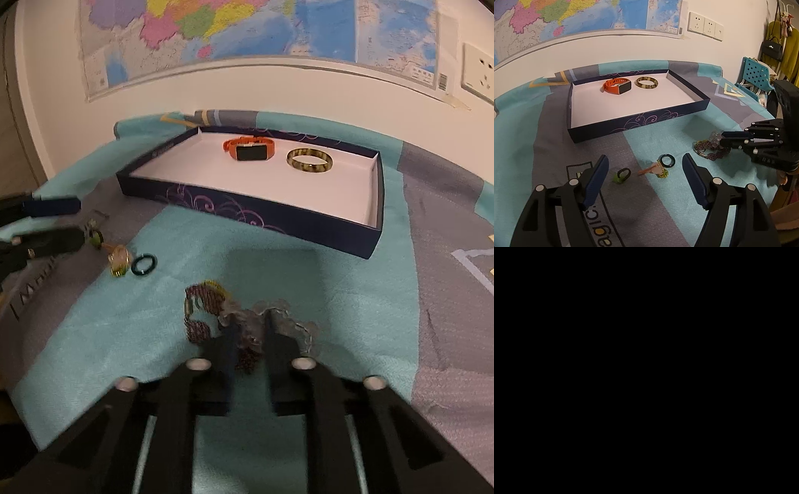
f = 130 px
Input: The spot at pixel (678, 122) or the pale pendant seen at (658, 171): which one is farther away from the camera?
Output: Between the pale pendant seen at (658, 171) and the spot at pixel (678, 122), the one that lies farther from the camera is the spot at pixel (678, 122).
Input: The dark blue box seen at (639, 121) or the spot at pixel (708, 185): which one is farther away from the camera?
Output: Between the spot at pixel (708, 185) and the dark blue box seen at (639, 121), the one that lies farther from the camera is the dark blue box seen at (639, 121).
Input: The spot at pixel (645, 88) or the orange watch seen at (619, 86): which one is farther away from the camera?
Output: Between the orange watch seen at (619, 86) and the spot at pixel (645, 88), the one that lies farther from the camera is the spot at pixel (645, 88).
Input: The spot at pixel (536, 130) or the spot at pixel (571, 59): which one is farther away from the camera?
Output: Between the spot at pixel (571, 59) and the spot at pixel (536, 130), the one that lies farther from the camera is the spot at pixel (571, 59).
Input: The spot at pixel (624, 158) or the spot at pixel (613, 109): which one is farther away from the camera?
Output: Between the spot at pixel (613, 109) and the spot at pixel (624, 158), the one that lies farther from the camera is the spot at pixel (613, 109).
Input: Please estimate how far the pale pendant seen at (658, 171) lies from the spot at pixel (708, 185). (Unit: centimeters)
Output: A string stretched from the pale pendant seen at (658, 171) to the spot at pixel (708, 185) would measure 9.5 centimetres.
